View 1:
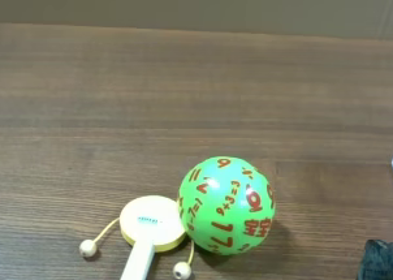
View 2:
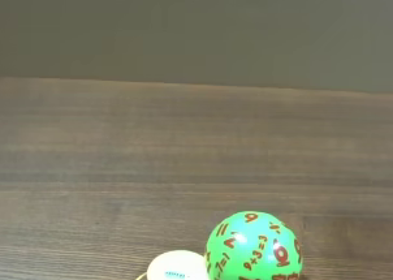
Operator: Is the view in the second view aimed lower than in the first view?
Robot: No.
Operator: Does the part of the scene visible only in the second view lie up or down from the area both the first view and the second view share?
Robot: Up.
